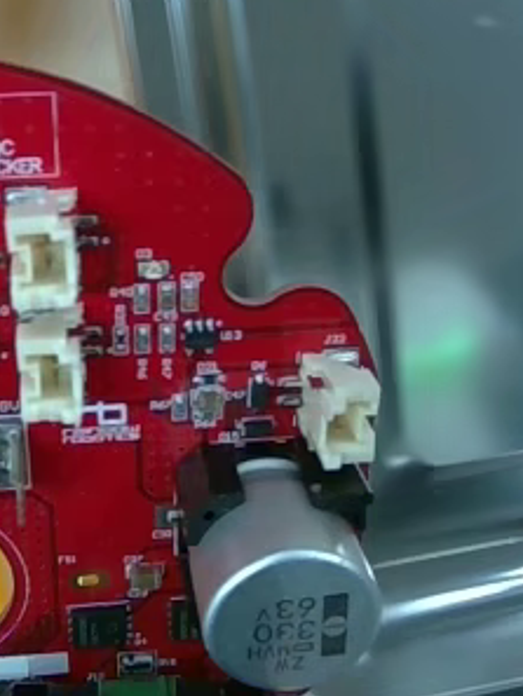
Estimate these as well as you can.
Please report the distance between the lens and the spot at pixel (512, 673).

Close to 24.7 centimeters.

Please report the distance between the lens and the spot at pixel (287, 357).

Close to 9.9 centimeters.

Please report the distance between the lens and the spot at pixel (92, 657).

Close to 10.9 centimeters.

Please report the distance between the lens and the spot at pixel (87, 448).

Close to 9.8 centimeters.

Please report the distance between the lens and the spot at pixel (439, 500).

Close to 25.7 centimeters.

